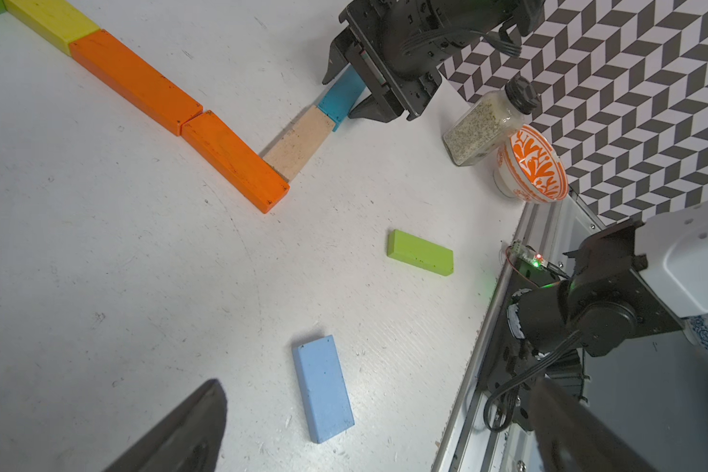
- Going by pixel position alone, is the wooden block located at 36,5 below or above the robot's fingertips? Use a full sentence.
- The wooden block located at 36,5 appears above the robot's fingertips in the image.
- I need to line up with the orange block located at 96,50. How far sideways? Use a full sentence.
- In the left-right direction, the orange block located at 96,50 is displaced from the claw by 7.7 inches to the left.
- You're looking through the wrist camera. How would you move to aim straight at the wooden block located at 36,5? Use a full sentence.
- Aligning the claw with the wooden block located at 36,5 in the gripper's frame takes 9.1 inches to the left and 4.0 inches up.
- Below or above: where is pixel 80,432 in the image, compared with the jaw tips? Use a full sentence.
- In the image, pixel 80,432 is below the jaw tips.
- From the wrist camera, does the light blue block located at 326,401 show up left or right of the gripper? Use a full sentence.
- For alignment with the light blue block located at 326,401, the direction of travel is left.
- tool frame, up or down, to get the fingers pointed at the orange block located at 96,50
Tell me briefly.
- Shift up.
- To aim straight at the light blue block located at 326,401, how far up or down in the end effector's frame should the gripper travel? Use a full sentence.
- The up/down move of the end effector in its own frame that lines it up with the light blue block located at 326,401 is 5.0 inches down.
